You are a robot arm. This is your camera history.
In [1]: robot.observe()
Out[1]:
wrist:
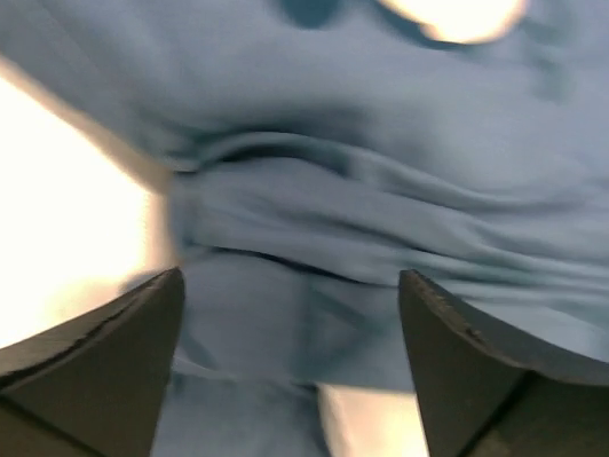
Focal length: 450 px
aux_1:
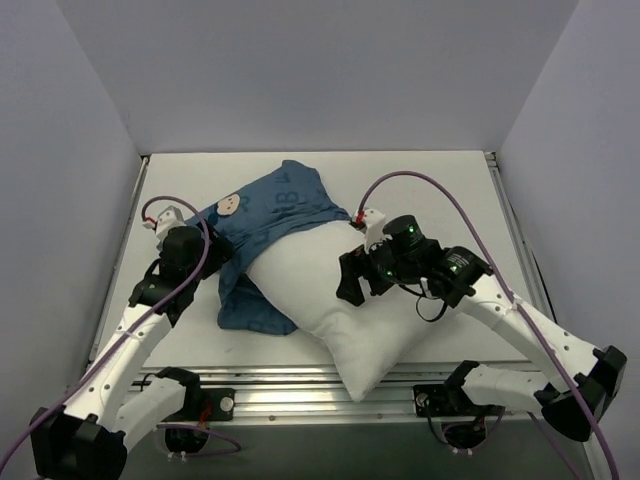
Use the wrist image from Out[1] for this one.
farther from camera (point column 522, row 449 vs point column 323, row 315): point column 323, row 315
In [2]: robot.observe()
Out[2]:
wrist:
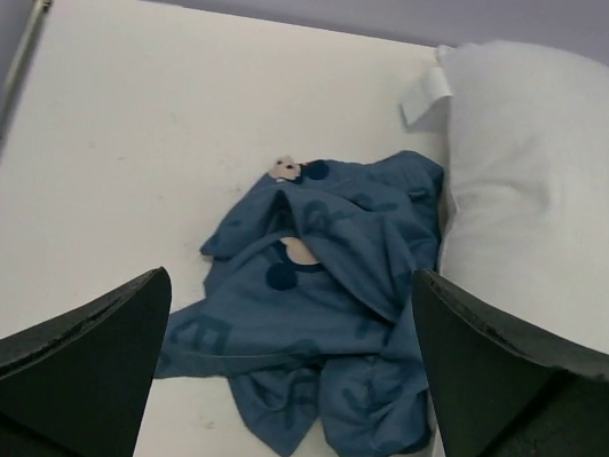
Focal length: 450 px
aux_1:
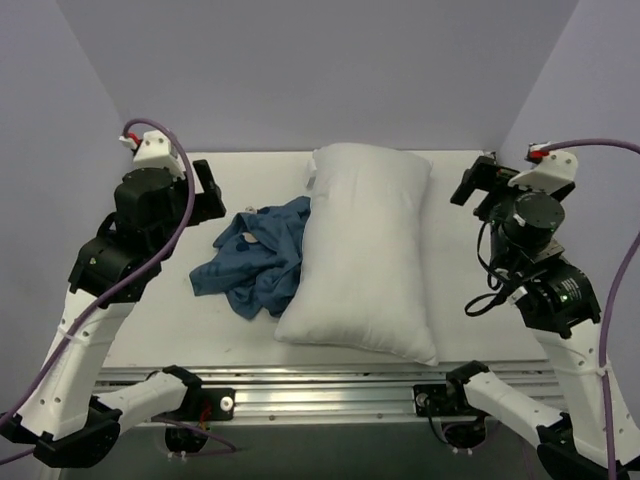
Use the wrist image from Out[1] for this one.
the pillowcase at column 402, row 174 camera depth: 7.5 in
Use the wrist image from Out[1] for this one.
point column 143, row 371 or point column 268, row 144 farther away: point column 268, row 144
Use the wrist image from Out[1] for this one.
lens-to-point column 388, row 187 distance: 7.6 in
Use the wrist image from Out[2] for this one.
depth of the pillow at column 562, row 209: 15.9 in
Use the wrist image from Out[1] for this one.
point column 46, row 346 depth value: 3.3 in
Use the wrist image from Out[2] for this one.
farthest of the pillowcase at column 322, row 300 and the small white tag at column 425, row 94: the small white tag
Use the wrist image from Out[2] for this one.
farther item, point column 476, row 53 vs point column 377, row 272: point column 476, row 53
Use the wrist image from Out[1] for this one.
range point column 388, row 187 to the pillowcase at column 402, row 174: 0.3 in
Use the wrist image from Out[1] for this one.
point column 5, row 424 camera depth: 2.5 in
